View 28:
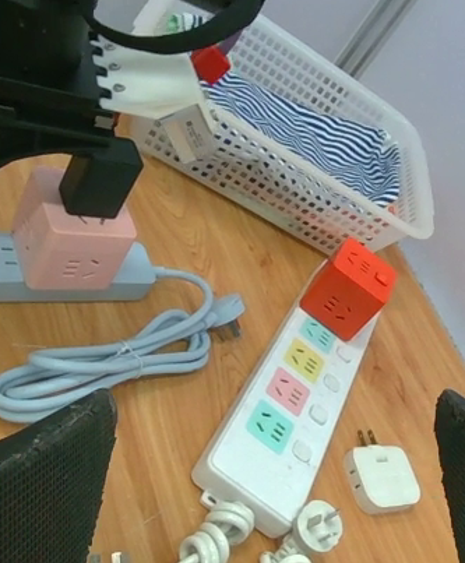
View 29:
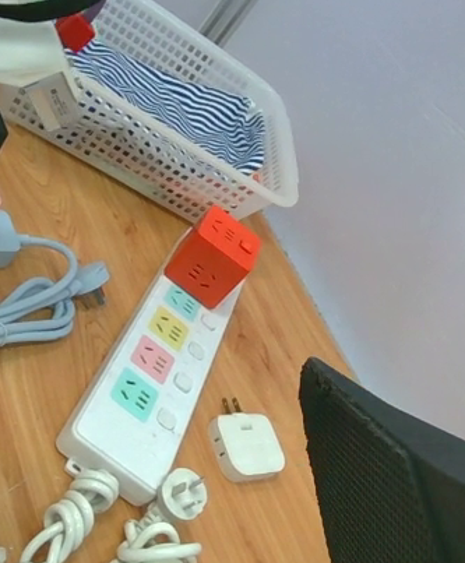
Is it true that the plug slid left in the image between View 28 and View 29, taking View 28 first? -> yes
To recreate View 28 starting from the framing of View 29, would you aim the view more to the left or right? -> left
